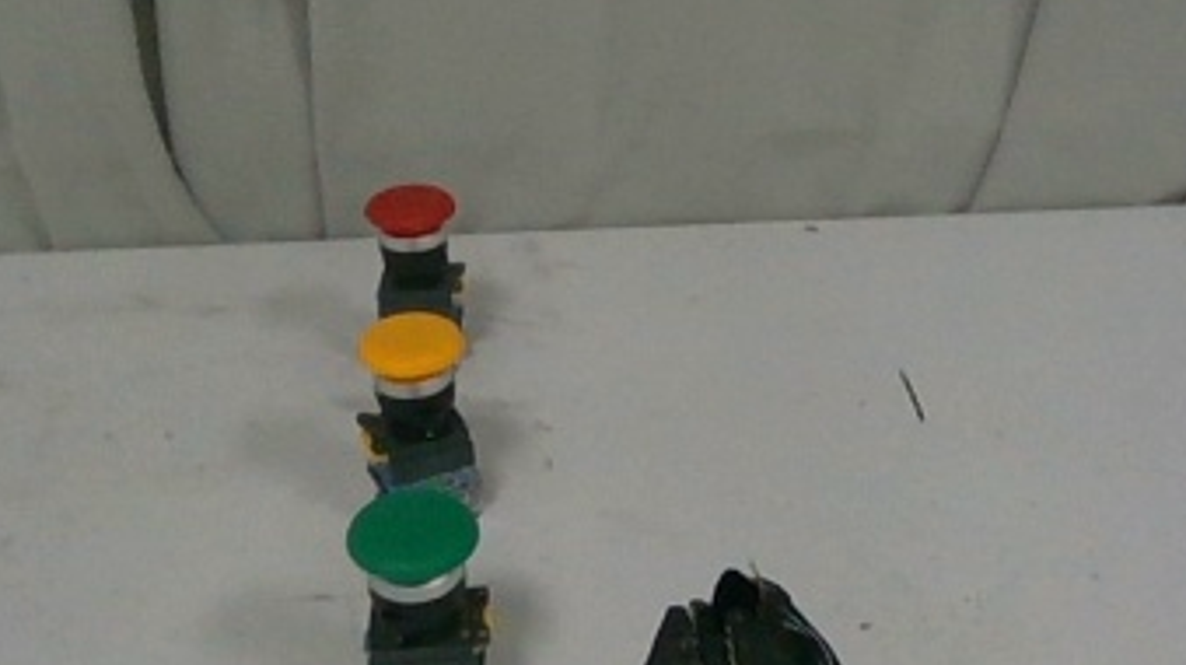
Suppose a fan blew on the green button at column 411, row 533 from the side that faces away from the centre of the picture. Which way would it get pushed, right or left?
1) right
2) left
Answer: 1) right
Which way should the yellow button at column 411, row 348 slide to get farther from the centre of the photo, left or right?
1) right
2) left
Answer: 2) left
